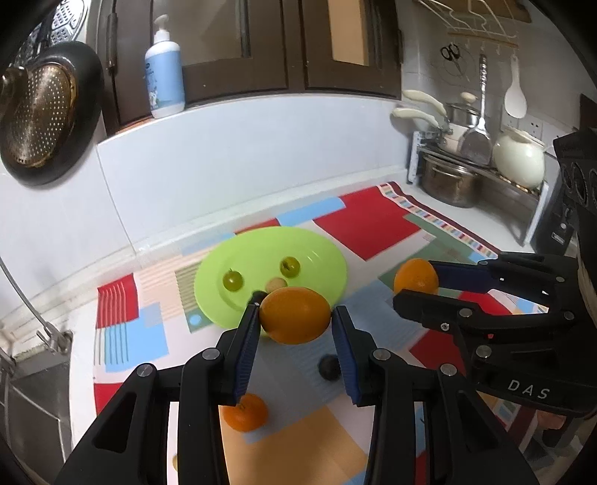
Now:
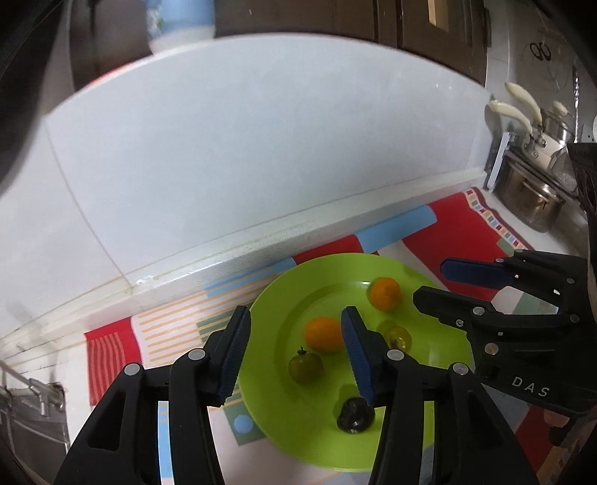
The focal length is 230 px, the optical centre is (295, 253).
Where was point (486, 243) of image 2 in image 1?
[391, 217]
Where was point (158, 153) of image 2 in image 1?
[158, 170]
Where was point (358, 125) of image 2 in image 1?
[268, 148]
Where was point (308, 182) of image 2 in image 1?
[240, 185]
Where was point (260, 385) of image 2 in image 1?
[206, 292]
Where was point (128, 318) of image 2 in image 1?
[131, 274]
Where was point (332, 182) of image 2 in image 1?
[256, 185]
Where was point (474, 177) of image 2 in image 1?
[390, 173]
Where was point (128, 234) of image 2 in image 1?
[138, 216]
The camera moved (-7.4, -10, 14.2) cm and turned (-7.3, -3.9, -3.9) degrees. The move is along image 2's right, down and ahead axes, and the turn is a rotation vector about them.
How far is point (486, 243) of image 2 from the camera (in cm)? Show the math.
In image 1: (391, 217)
Lens distortion: too large to triangulate
Estimated depth ≈ 28.1 cm
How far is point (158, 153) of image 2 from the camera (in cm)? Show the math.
In image 1: (158, 170)
Lens distortion: too large to triangulate
Estimated depth ≈ 14.4 cm
